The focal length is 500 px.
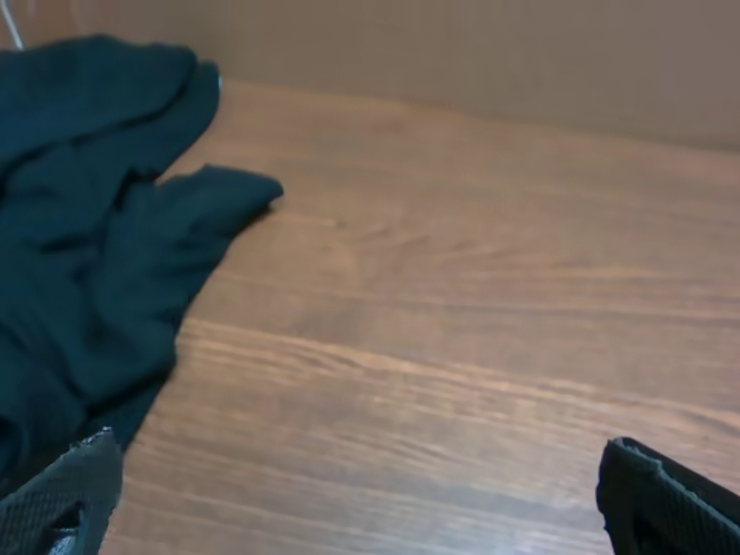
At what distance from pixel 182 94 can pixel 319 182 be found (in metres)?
0.19

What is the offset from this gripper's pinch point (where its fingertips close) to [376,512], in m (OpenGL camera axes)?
(0.005, -0.065, -0.115)

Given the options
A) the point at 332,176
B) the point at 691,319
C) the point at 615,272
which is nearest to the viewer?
the point at 691,319

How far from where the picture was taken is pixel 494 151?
0.49 meters

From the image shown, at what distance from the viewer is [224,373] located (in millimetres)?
258

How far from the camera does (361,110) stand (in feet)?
1.75

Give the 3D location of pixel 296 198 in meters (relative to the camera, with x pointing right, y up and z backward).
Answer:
(-0.057, 0.062, -0.393)

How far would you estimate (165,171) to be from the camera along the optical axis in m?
0.40

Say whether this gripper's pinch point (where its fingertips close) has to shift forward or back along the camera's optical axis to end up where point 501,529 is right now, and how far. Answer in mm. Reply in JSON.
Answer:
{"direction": "forward", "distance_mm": 114}

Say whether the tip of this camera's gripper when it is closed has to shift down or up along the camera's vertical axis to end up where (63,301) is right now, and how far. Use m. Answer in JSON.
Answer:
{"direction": "up", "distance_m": 0.023}

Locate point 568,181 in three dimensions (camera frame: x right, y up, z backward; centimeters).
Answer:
(17.9, 8.7, -45.5)

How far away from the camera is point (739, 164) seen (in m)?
0.52

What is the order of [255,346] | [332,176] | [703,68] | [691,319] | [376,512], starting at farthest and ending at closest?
[703,68], [332,176], [691,319], [255,346], [376,512]

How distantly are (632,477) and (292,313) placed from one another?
0.23 meters

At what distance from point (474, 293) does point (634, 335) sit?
0.10m

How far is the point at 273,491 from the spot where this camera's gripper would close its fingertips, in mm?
137

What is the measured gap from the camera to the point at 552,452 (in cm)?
24.0

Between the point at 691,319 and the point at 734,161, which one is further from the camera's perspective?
the point at 734,161

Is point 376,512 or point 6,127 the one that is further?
point 6,127

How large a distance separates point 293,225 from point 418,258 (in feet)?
0.31

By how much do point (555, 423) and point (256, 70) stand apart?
489 mm

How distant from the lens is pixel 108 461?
0.296 feet

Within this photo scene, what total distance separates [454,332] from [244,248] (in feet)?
0.49

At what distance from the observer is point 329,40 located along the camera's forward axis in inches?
20.79

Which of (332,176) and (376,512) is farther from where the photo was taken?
(332,176)

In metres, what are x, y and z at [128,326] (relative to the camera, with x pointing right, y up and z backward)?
(-0.114, -0.023, -0.235)

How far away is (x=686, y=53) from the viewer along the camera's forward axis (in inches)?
19.28
